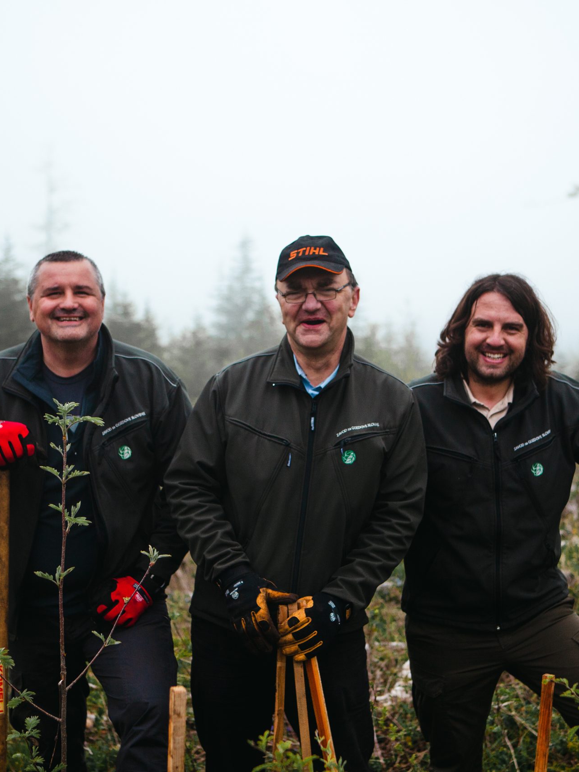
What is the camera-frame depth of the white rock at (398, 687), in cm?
385.5
